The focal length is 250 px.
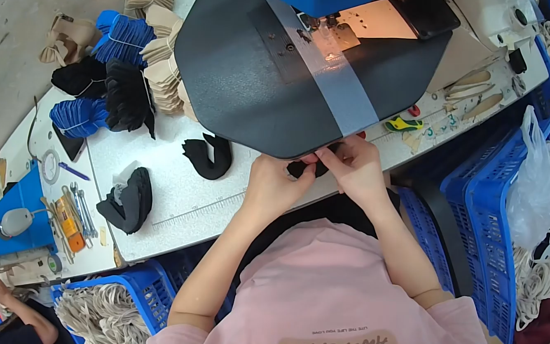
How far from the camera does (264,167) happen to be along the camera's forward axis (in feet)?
1.014

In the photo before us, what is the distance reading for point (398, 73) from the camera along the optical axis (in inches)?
8.53

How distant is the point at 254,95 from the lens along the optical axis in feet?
0.759

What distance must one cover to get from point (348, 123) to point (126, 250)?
19.08 inches

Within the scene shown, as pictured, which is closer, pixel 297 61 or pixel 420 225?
pixel 297 61

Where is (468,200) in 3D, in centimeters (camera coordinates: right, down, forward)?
(48.1, 7.3, 48.6)

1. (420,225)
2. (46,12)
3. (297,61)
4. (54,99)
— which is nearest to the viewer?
(297,61)

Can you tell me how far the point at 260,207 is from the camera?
311 mm

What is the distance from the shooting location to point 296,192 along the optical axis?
1.026ft

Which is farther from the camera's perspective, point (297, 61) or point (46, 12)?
point (46, 12)

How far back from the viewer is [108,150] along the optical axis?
0.450 m

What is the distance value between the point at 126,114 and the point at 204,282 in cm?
28.7

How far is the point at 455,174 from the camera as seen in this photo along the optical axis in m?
0.611

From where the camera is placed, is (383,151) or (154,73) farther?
(383,151)

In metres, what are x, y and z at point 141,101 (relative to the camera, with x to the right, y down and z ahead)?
(-0.227, -0.122, 0.379)

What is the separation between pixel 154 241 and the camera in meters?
0.438

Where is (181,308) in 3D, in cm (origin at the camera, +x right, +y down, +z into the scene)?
(-13.6, 21.0, 32.5)

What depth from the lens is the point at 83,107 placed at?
0.371m

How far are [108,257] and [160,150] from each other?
288 millimetres

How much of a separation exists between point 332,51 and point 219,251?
0.914ft

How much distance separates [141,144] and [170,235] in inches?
7.25

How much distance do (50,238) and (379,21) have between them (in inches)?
33.55

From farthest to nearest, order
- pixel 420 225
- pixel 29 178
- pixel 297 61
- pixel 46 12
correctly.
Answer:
pixel 420 225, pixel 29 178, pixel 46 12, pixel 297 61
